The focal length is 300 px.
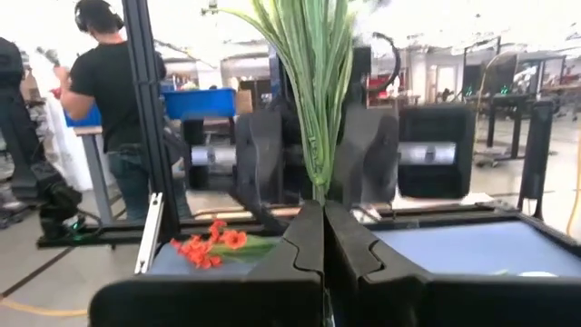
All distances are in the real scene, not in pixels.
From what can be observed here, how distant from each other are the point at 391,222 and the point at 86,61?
1461 millimetres

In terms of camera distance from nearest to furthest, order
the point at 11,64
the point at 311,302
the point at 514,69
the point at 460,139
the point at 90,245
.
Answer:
1. the point at 311,302
2. the point at 460,139
3. the point at 11,64
4. the point at 90,245
5. the point at 514,69

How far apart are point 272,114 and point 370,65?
0.262ft

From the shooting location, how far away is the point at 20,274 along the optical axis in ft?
6.74

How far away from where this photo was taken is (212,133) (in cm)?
20.6

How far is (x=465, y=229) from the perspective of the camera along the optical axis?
1.948 ft

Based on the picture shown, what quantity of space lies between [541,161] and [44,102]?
4.65 m

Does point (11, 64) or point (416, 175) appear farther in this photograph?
point (11, 64)

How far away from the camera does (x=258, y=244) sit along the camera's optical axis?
0.52 meters

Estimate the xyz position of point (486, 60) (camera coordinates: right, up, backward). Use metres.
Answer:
(2.594, 1.413, -3.959)

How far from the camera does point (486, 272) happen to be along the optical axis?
0.46 m

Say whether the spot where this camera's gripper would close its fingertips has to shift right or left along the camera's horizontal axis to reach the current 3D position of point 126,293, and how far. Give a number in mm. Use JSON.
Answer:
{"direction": "left", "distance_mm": 30}

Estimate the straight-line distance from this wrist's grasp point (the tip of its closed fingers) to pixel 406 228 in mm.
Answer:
561

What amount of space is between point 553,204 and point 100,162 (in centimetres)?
377.4

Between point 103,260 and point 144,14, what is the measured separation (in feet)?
7.53

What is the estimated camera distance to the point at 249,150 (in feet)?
0.63

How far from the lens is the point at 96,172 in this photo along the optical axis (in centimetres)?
218.1

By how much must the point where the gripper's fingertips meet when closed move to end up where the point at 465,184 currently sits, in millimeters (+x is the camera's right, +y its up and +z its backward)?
(98, 6, -77)

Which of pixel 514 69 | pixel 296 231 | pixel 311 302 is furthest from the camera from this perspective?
pixel 514 69

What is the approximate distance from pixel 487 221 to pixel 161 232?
68.2cm

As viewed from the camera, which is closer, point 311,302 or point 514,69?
point 311,302

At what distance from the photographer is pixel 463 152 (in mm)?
181

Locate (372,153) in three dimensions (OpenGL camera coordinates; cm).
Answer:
(4.4, 0.6, -16.7)

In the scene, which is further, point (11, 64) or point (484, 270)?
point (11, 64)

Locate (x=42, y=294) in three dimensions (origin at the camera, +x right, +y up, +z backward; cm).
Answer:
(-158.4, -81.5, -182.3)

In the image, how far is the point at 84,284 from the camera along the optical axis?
1906 millimetres

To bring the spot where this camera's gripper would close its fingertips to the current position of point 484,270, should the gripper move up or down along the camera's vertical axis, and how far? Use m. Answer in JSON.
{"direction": "down", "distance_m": 0.149}
